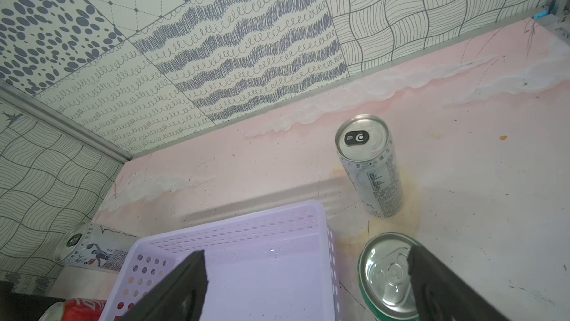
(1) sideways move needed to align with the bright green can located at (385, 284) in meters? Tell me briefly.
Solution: I'd say 0.061 m right.
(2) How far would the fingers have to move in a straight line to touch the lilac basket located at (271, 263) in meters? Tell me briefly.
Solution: About 0.274 m.
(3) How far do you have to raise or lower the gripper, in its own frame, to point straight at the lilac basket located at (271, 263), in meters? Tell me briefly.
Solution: Shift 0.222 m down.
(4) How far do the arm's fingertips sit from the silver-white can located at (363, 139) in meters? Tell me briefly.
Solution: I estimate 0.140 m.
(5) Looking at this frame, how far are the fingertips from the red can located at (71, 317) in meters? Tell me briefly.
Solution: Approximately 0.418 m.
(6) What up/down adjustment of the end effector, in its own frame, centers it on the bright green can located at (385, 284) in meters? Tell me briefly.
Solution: Shift 0.084 m down to line up.
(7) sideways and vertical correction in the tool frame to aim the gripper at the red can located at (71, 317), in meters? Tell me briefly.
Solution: Move 0.321 m left and 0.250 m down.
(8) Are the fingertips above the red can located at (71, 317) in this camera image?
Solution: Yes.
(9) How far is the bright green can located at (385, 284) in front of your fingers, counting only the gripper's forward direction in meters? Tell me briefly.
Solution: 0.041 m forward.
